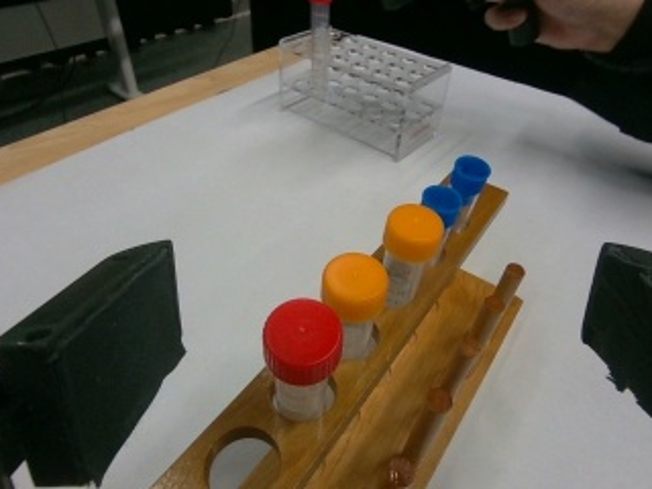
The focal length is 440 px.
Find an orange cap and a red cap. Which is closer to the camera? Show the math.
Orange cap: at (353, 274), depth ~ 13.9 cm
Red cap: at (302, 331), depth ~ 11.3 cm
Comparison: 11.3 < 13.9
Closer to the camera: red cap
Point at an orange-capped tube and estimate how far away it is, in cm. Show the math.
Position in the image: (414, 223)
Edge pixels: (384, 255), (432, 255)
Span in the image = 432 - 384 = 48 px
Physical span ~ 1.8 cm
Distance from the camera = focal length * physical span / span in the image = 440 * 1.8 / 48 = 16.5 cm
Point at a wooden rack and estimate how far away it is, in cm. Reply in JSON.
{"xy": [379, 428], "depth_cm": 21.7}
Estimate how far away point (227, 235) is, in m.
0.34
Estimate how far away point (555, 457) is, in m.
0.23
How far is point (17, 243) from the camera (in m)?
0.32
